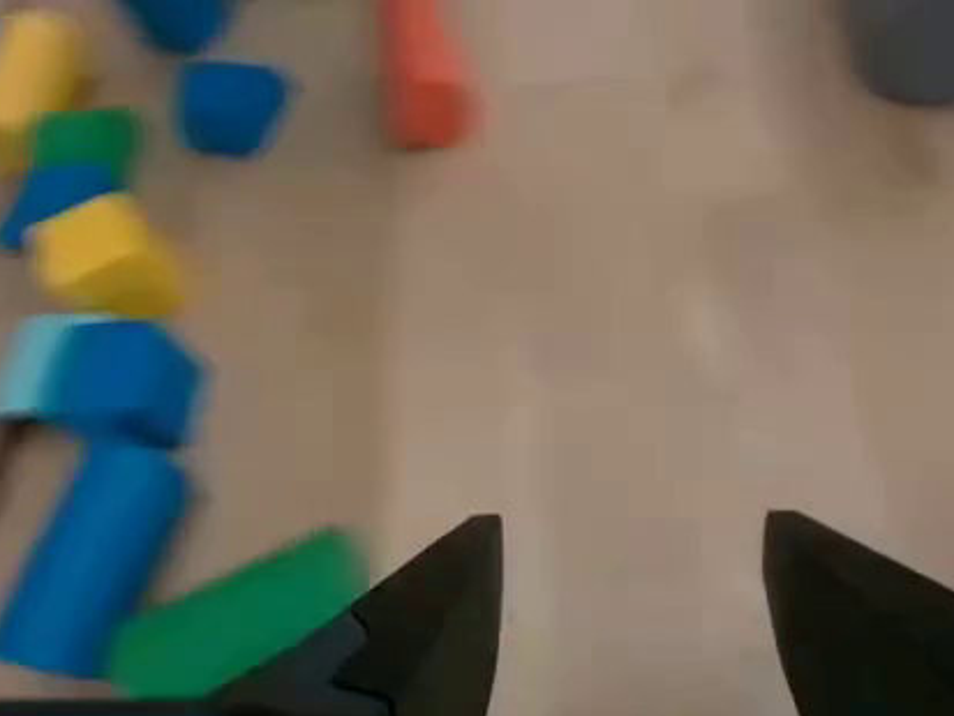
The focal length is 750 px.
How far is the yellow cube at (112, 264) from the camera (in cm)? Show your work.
Real size ≈ 3.7 cm
Endpoints: (53, 294), (161, 241)
Apparent size = √((161 - 53)² + (294 - 241)²) = 120 px
Distance from the camera = focal length · real size / apparent size = 750 · 3.7 / 120 = 23.1 cm
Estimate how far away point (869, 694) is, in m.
0.075
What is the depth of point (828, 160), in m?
0.259
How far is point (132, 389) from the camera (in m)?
0.212
